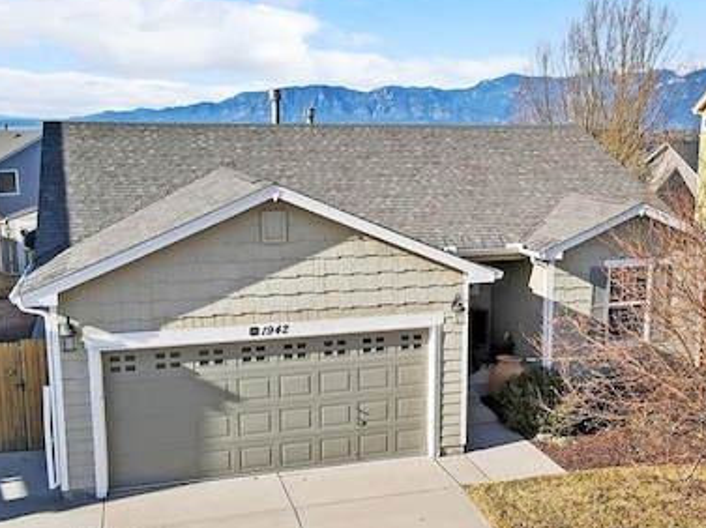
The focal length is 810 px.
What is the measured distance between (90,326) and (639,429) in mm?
7322

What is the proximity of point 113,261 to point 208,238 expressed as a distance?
1273 millimetres

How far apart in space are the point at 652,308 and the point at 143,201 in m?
9.23

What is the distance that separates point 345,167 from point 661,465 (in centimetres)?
913

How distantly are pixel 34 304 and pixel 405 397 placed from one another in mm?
5402

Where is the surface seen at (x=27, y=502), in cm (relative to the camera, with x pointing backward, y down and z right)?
(-1091, 319, -433)

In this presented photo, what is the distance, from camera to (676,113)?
3527 cm

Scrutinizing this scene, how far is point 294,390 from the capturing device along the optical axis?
11855 mm

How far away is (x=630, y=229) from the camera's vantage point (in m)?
14.4

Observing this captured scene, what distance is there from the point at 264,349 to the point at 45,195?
5834mm

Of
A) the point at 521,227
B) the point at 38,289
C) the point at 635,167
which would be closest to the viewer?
the point at 38,289

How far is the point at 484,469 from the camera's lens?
1200 centimetres

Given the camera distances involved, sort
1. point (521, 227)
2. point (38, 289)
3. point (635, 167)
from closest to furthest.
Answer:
point (38, 289) < point (521, 227) < point (635, 167)

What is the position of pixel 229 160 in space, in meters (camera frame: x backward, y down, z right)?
(-17.12, -2.15, -2.56)

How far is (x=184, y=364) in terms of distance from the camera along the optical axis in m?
11.4

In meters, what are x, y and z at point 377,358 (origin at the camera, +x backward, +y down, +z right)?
(-12.20, 1.43, 0.37)

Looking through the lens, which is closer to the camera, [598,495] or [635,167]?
[598,495]

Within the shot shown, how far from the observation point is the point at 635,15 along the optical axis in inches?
1171

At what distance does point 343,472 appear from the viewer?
469 inches

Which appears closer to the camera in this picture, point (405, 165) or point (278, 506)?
point (278, 506)

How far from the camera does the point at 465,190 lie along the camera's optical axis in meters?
17.1

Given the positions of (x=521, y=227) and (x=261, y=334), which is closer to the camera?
(x=261, y=334)

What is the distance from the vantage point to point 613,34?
30180 mm
